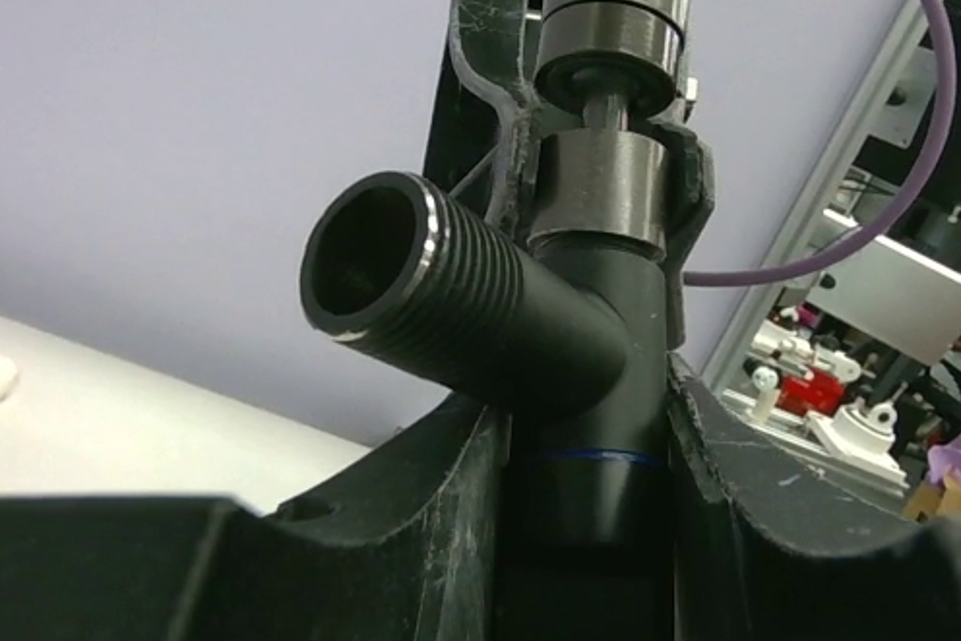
Does the short stubby black cylinder at x=409, y=281 measure less than 5 cm from side to side?
A) No
B) Yes
=> B) Yes
depth from camera for the short stubby black cylinder at x=409, y=281
A) 12 cm
B) 6 cm
C) 8 cm
=> C) 8 cm
How big is the short stubby black cylinder at x=409, y=281 along its longest side?
A) 3 cm
B) 5 cm
=> B) 5 cm
